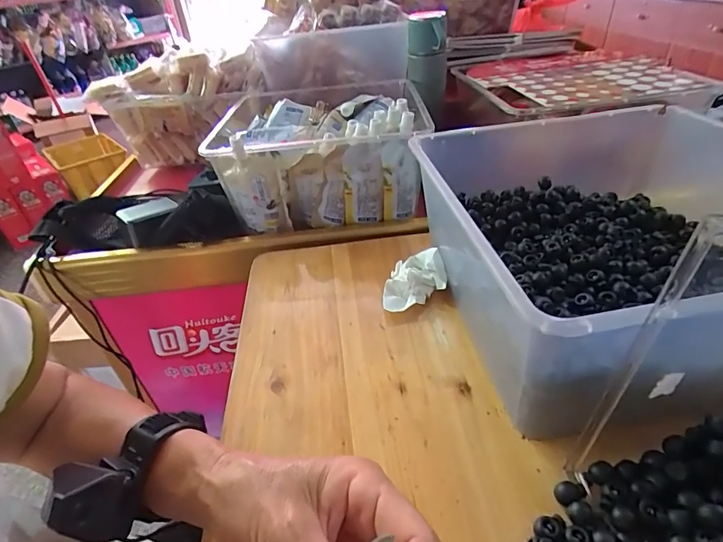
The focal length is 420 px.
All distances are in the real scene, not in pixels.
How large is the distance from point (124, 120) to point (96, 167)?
1.670m

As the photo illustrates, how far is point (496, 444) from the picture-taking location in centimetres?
31.8

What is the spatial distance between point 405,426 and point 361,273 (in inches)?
8.49

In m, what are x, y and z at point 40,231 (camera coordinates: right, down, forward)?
(-0.457, -0.056, 0.599)

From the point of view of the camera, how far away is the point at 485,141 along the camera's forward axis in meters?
0.448

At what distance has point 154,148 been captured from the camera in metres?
0.836

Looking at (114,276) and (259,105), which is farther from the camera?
(259,105)

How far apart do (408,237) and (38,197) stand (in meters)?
2.109

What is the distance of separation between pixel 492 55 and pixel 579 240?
514mm

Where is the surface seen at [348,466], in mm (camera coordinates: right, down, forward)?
(-6, 93, 201)

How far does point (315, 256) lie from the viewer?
1.782 ft

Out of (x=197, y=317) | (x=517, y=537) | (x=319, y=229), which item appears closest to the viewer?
(x=517, y=537)

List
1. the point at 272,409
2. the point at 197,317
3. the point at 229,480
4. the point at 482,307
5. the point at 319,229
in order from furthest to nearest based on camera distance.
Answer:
1. the point at 197,317
2. the point at 319,229
3. the point at 482,307
4. the point at 272,409
5. the point at 229,480

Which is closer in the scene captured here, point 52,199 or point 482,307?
point 482,307

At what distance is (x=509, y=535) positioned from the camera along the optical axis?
0.264m

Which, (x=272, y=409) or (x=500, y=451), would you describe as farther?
(x=272, y=409)

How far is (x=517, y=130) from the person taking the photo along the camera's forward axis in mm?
457

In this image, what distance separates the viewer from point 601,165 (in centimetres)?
52.3

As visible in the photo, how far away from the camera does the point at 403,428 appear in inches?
13.11

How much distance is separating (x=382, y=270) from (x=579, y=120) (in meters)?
0.273

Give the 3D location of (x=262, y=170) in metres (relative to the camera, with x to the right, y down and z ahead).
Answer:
(-0.131, -0.131, 0.553)

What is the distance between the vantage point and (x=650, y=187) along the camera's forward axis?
1.678ft

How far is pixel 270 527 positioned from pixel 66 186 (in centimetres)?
242.9
